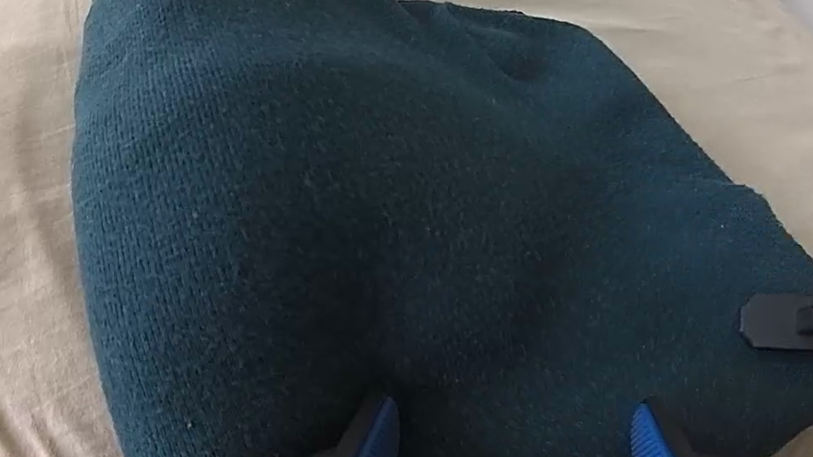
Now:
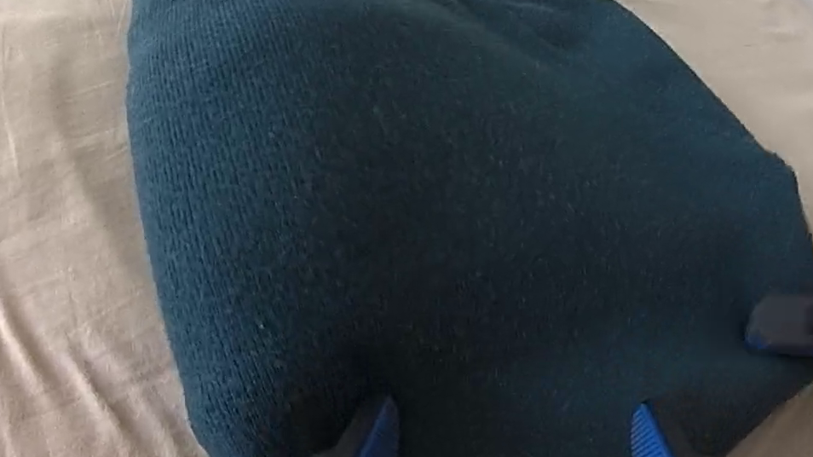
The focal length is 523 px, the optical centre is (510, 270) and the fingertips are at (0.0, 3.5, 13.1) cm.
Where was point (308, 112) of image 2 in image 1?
[233, 187]
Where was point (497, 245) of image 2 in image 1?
[430, 328]
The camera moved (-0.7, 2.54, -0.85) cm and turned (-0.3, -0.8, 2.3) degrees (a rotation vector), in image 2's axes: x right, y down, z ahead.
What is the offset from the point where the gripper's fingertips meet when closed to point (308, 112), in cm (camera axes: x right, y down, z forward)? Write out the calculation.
Match in image 1: (233, 187)
Lens distortion: too large to triangulate
Depth by eye ≈ 11.2 cm
Right of the camera ≈ -4.7 cm
Down from the camera ≈ -3.7 cm
From the fingertips = (right, down, depth) - fingertips = (-4.7, -3.7, 11.2) - (0.0, 3.5, 13.1) = (-4.7, -7.2, -1.9) cm
If I closed now, would that point be between the fingertips? no
